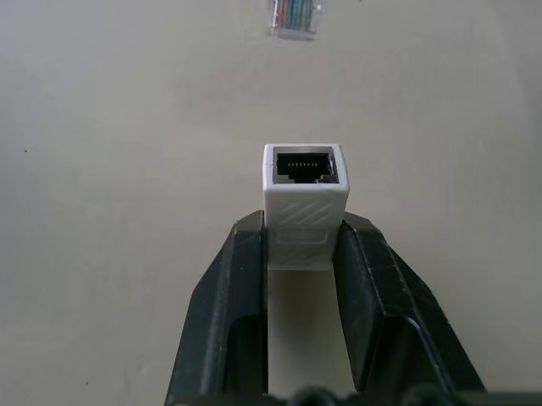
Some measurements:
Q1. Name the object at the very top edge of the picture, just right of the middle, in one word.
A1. Connector

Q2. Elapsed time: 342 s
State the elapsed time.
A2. The elapsed time is 342 s.

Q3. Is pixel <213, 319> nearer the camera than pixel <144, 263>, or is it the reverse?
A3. pixel <213, 319>

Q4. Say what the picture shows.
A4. It shows a black gripper holding a white Ethernet-style coupler above a pale surface, with a clear cable plug at the top edge.

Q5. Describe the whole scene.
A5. A black two-fingered gripper holds a small white block with a network-style socket facing up, over a plain pale surface. At the top edge of the picture, part of a clear plastic plug with coloured wires inside is visible. The rest of the surface is mostly bare, with a few tiny dark specks.

